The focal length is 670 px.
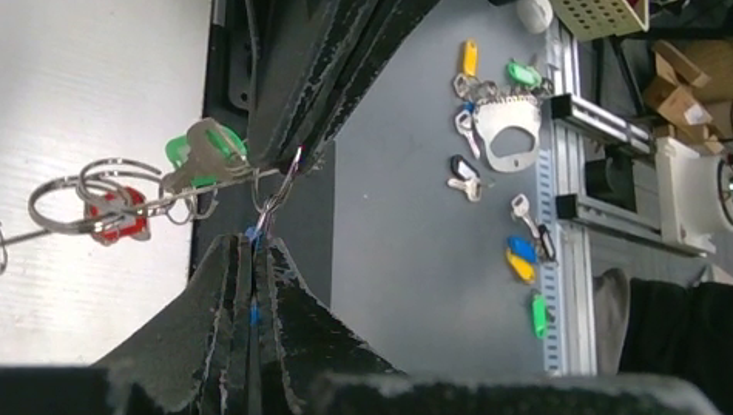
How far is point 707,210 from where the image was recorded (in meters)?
1.025

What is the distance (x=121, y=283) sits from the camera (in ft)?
1.326

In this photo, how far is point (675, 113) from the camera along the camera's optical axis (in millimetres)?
3467

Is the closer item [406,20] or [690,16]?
[406,20]

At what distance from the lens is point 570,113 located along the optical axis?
2.827 feet

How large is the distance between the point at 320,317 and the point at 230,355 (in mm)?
17

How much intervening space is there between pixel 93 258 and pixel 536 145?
0.573m

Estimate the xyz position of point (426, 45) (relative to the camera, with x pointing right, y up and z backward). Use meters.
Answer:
(0.059, 0.164, -0.686)

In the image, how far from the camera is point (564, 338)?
81.8 cm

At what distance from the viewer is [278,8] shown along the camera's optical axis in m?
0.158

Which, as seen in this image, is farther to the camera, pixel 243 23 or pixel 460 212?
pixel 460 212

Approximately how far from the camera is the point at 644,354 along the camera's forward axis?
3.501 feet

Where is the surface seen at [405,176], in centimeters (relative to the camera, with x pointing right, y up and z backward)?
(3.3, 2.9, -63.5)

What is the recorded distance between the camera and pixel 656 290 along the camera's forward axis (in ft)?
3.700

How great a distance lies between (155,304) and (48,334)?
72mm

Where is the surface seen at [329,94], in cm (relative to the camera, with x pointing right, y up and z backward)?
(-0.9, 2.5, -14.9)

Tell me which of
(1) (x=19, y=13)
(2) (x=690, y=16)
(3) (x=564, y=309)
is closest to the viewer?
(1) (x=19, y=13)

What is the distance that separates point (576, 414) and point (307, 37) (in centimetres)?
12.1

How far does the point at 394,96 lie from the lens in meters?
0.636

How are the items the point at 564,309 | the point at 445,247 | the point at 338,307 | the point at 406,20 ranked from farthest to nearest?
the point at 564,309
the point at 445,247
the point at 338,307
the point at 406,20

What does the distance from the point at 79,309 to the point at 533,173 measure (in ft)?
1.877

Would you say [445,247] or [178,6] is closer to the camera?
[178,6]

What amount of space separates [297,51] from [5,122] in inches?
11.27
